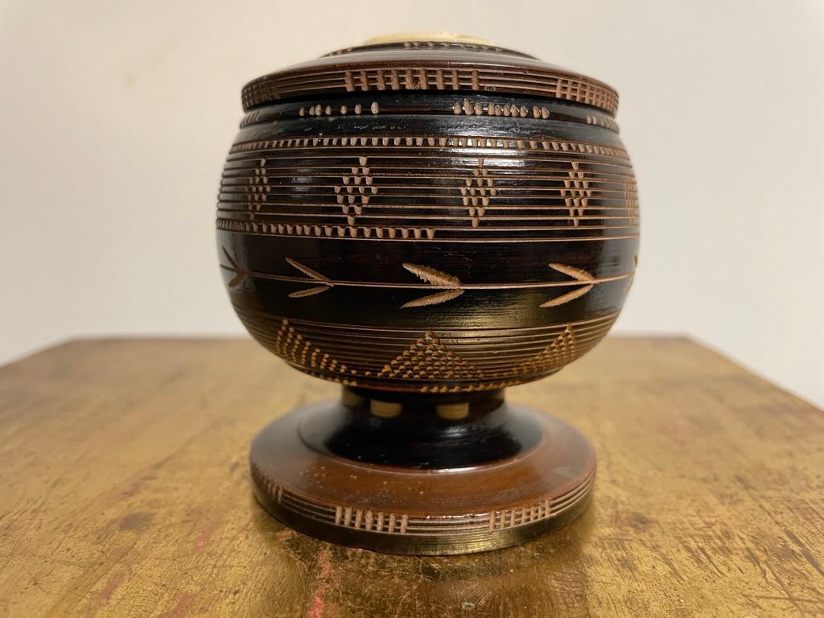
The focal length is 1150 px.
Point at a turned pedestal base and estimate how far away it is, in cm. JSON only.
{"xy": [421, 471], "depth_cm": 28.9}
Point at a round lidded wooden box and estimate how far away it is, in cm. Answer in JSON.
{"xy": [426, 284], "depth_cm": 25.7}
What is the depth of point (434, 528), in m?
0.270
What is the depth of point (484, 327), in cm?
26.4
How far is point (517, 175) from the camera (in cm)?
25.8
